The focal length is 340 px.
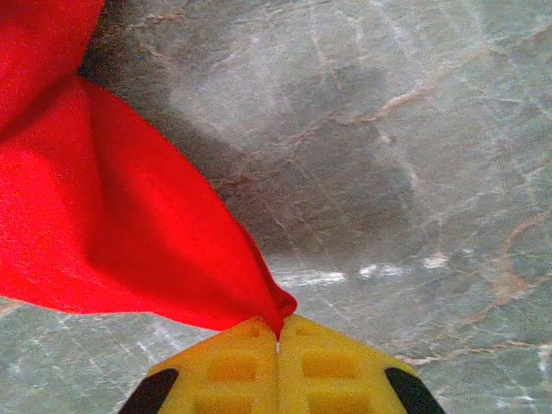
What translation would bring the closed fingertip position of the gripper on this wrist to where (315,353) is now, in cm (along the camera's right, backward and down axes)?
(0.7, 2.3, -0.4)

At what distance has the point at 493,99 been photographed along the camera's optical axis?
96 millimetres

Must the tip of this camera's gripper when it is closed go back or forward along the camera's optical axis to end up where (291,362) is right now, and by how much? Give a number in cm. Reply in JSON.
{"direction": "back", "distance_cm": 2.8}

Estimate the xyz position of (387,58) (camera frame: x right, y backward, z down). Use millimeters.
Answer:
(31, -97, -42)

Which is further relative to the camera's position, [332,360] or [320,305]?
[320,305]

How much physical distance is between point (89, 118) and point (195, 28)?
4.3cm

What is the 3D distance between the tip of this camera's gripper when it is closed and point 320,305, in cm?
3.2

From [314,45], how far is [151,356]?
13.4cm

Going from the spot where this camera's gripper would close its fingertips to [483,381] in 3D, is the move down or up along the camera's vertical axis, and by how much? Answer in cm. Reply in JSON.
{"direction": "down", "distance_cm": 2.9}

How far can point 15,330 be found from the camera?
0.484ft

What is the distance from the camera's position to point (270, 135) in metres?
0.11

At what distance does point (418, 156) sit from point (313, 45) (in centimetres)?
4.6

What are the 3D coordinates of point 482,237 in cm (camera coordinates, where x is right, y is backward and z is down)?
(6.5, -10.7, 1.1)

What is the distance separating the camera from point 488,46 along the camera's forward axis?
0.303ft

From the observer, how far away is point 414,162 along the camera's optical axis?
0.10 meters

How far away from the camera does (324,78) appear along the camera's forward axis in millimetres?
101

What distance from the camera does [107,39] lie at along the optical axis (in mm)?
107

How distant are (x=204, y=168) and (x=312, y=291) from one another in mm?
58

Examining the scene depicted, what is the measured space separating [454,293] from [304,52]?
0.303 feet

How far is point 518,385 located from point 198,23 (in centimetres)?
16.4

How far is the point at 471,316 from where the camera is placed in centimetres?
11.5

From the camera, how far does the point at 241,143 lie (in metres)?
0.11

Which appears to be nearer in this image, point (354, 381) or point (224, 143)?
point (354, 381)

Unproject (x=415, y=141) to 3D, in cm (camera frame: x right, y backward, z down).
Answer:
(4.1, -10.2, -1.9)
